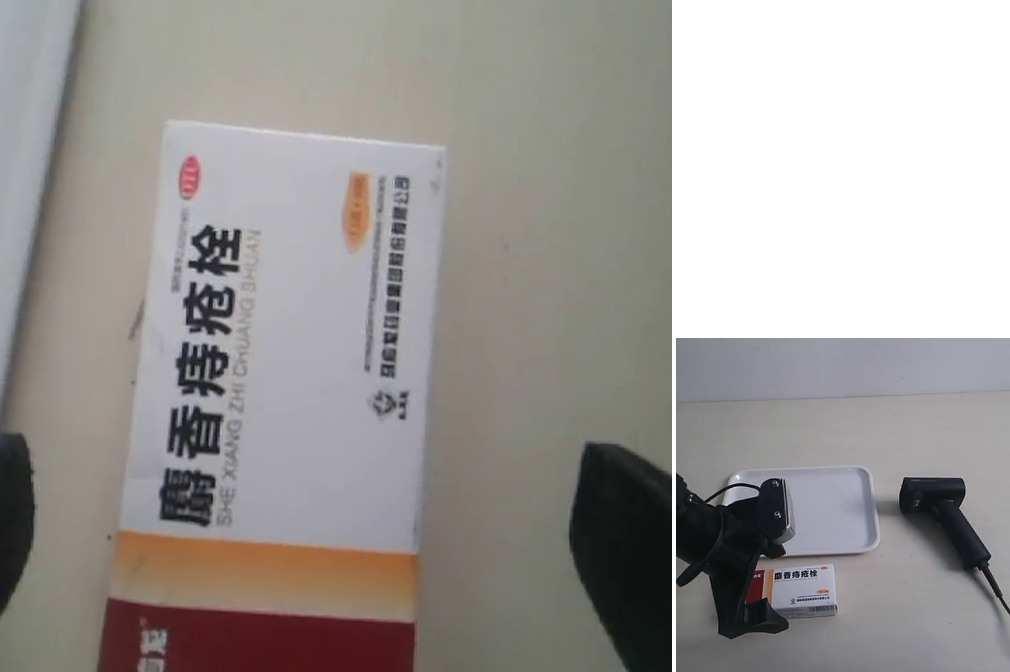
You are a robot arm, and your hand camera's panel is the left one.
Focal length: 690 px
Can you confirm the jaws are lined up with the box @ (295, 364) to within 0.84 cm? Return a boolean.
false

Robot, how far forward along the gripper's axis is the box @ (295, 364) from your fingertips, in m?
0.007

